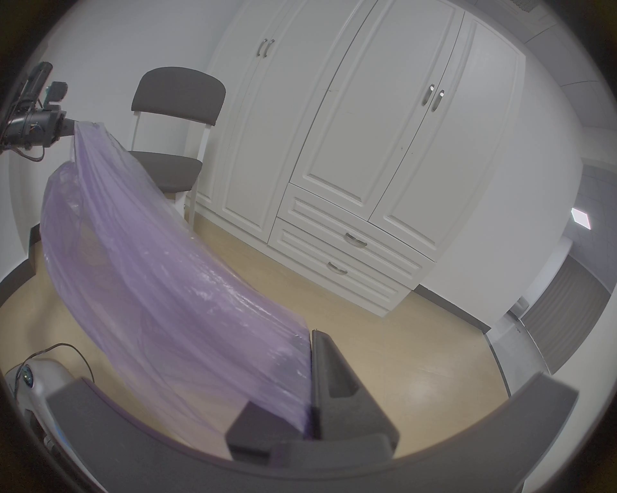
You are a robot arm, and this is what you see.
What's the distance from my viewpoint to the spot at (321, 176) in cm? Reply in plain English.
Approximately 68.8 cm.
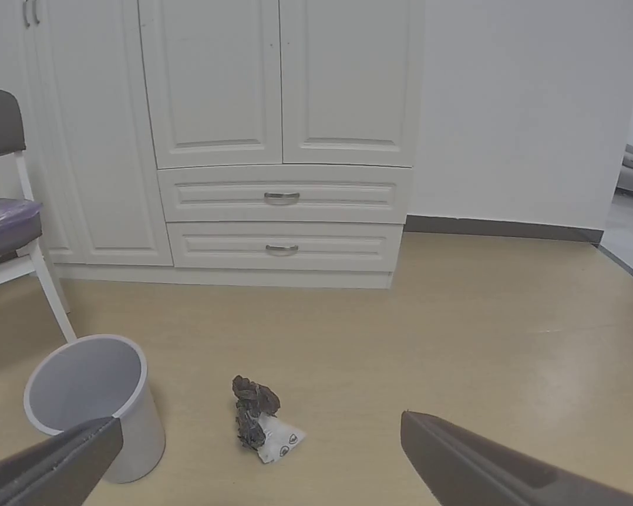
What's the distance from my viewpoint to the spot at (491, 228) in cm? Reply in plain English.
Approximately 162.8 cm.
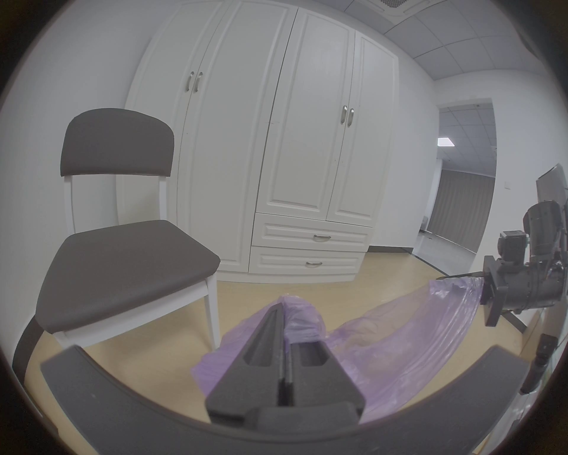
What's the distance from my viewpoint to the spot at (354, 313) in cm? Reply in plain English.
Approximately 75.9 cm.
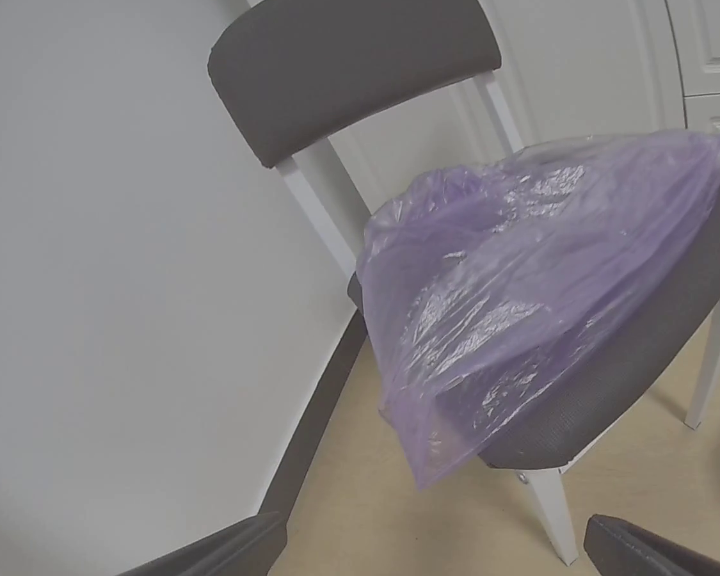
What's the distance from my viewpoint to the spot at (216, 389) in cm? Reply in plain English.
Approximately 68.6 cm.
